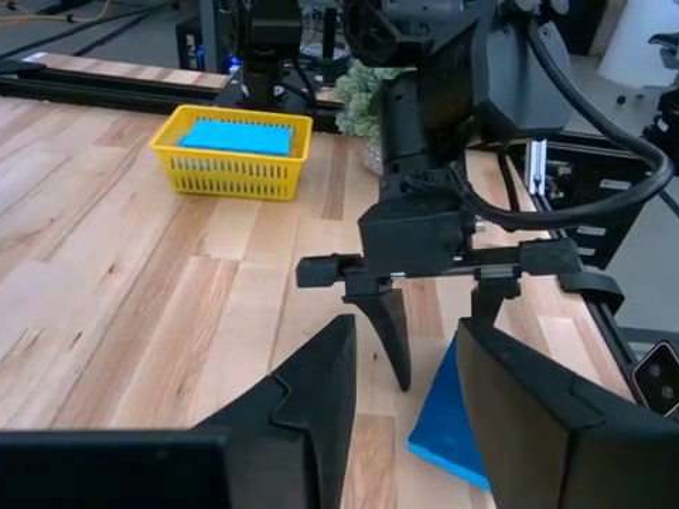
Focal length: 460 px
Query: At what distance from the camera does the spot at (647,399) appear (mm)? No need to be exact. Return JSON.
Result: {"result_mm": 324}
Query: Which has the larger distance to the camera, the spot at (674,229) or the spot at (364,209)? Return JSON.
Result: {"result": "spot at (674,229)"}
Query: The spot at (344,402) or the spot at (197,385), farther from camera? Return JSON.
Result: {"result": "spot at (197,385)"}
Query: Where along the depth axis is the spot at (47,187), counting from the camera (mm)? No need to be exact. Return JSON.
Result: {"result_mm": 509}
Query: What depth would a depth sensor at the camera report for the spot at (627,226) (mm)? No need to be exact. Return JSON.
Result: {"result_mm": 734}
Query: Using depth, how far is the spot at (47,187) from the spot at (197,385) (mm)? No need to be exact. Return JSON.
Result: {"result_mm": 324}
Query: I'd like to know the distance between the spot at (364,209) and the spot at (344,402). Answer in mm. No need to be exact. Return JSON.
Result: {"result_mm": 452}
